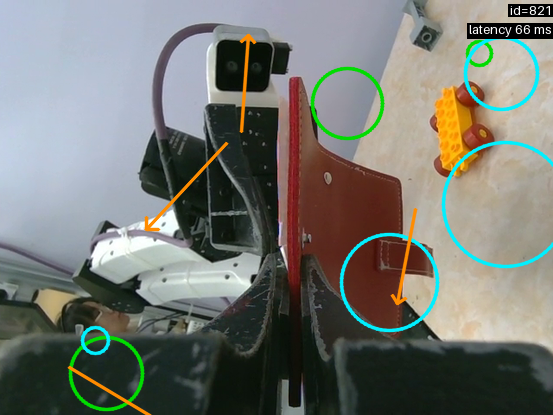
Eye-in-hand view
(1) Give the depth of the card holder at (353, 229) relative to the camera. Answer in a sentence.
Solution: In this image, the depth of the card holder at (353, 229) is roughly 7.3 inches.
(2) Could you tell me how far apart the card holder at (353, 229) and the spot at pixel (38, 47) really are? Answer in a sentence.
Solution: distance from the card holder at (353, 229) to the spot at pixel (38, 47) is roughly 28.8 inches
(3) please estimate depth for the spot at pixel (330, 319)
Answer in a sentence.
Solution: The depth of the spot at pixel (330, 319) is 3.2 inches.
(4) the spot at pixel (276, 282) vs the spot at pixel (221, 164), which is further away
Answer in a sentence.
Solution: Of the spot at pixel (276, 282) and the spot at pixel (221, 164), the more remote from the camera is the spot at pixel (221, 164).
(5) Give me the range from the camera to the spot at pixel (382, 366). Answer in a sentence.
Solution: The spot at pixel (382, 366) appears at a camera distance of 1.2 inches.
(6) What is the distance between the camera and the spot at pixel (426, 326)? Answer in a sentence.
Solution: Along the camera's viewing axis, the spot at pixel (426, 326) is 14.7 inches out.
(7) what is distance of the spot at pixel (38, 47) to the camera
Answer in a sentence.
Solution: The camera is separated from the spot at pixel (38, 47) by 26.8 inches.
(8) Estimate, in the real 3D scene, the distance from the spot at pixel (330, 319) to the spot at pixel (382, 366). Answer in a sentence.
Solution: The vector from the spot at pixel (330, 319) to the spot at pixel (382, 366) has a length of 2.0 inches.
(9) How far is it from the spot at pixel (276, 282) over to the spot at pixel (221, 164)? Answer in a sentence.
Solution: Going straight from the spot at pixel (276, 282) to the spot at pixel (221, 164) covers 6.3 inches.
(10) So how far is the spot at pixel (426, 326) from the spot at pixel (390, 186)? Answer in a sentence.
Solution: The distance from the spot at pixel (426, 326) to the spot at pixel (390, 186) is 8.7 inches.
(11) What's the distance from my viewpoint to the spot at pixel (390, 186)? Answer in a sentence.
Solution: The depth at the spot at pixel (390, 186) is 8.8 inches.
